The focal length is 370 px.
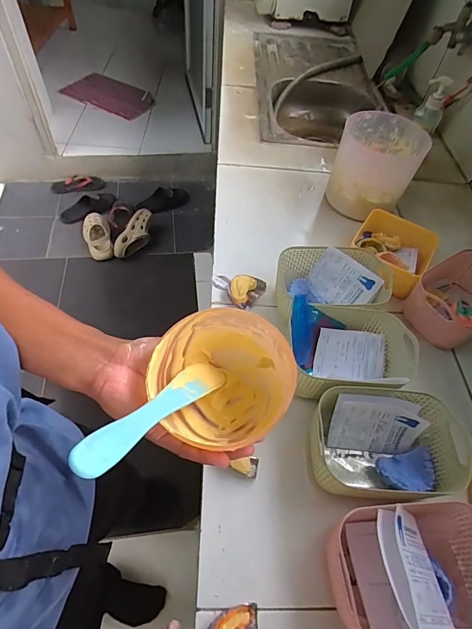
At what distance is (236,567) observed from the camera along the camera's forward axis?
0.41 meters

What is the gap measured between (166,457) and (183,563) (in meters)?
0.29

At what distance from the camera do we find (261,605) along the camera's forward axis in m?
0.39

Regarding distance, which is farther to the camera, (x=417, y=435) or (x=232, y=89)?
(x=232, y=89)

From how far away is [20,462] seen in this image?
0.34 m

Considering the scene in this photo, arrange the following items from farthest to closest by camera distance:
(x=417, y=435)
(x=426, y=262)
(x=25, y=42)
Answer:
(x=25, y=42) → (x=426, y=262) → (x=417, y=435)

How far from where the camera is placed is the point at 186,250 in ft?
6.21

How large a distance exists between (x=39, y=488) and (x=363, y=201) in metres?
0.70

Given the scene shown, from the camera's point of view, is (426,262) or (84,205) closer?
(426,262)

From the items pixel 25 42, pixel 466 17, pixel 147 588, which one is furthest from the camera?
pixel 25 42

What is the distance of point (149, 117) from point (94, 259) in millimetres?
1176

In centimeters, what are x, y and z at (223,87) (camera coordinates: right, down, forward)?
(-3.5, -64.9, 105.4)

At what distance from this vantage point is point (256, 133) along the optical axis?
0.95 meters

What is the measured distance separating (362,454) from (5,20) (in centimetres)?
210.6

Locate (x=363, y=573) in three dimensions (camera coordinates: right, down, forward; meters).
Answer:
(0.135, 0.276, 0.392)

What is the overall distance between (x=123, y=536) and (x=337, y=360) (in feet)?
3.07

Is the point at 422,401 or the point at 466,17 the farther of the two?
the point at 466,17

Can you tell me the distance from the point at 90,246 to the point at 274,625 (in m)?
1.66

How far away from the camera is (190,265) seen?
6.117 ft

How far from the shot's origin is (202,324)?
0.34 meters

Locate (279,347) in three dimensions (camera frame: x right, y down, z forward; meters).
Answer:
(0.039, 0.029, 0.327)

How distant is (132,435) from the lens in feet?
0.81

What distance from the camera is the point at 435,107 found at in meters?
0.81
